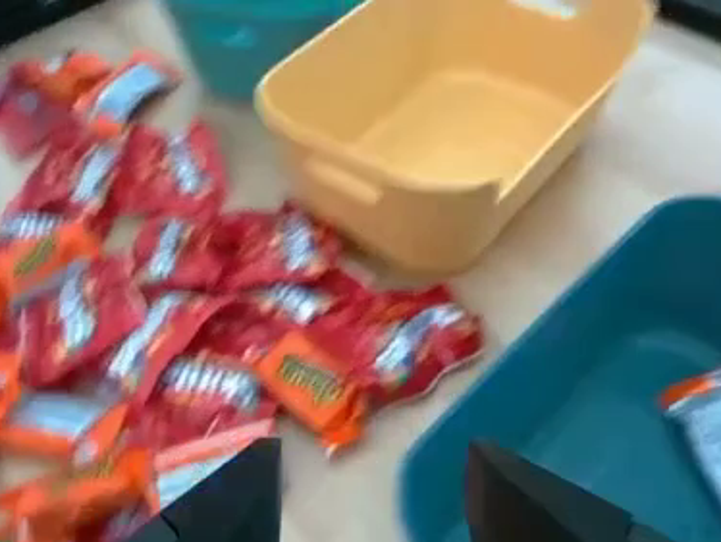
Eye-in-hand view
the orange bin @ column 432, row 105 from gripper fingertips:
37.7 centimeters
sideways and up-down gripper shift to the reddish packet @ column 174, row 180:
10.4 centimeters to the left and 1.7 centimeters up
forward distance from the fingertips along the tool axis to the reddish packet @ column 174, row 180:
32.4 centimeters
the small teal plastic bin @ column 681, row 309 offset from gripper (L/R):
16.0 centimeters to the right
